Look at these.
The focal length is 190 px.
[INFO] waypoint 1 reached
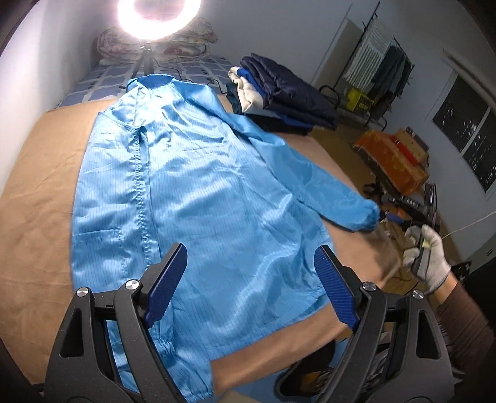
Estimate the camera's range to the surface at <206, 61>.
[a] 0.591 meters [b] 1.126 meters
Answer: b
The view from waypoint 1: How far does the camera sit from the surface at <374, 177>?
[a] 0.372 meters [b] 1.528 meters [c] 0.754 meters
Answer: b
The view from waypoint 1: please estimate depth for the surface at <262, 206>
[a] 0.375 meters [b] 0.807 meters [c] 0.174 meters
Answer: a
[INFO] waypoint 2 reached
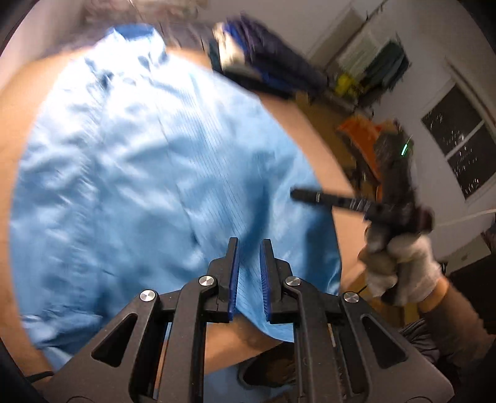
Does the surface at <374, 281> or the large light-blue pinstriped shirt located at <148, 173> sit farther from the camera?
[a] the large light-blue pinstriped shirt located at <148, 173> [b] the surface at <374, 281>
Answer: a
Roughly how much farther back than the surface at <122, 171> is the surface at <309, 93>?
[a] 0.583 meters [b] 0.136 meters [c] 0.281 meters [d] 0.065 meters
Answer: c
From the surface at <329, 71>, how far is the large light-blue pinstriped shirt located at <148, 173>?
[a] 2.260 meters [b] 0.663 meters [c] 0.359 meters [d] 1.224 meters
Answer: a
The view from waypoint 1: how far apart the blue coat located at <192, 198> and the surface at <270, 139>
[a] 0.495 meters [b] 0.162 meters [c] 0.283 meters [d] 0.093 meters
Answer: c
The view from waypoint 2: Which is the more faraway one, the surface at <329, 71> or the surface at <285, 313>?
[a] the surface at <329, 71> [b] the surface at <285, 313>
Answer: a
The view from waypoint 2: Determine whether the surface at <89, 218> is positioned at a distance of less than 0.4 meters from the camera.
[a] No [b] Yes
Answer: b
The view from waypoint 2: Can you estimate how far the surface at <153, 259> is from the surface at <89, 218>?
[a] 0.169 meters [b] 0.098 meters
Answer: b
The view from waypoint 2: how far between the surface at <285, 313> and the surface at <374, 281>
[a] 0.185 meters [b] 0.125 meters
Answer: a
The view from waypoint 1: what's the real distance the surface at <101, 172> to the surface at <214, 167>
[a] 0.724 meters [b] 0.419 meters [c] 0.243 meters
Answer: c
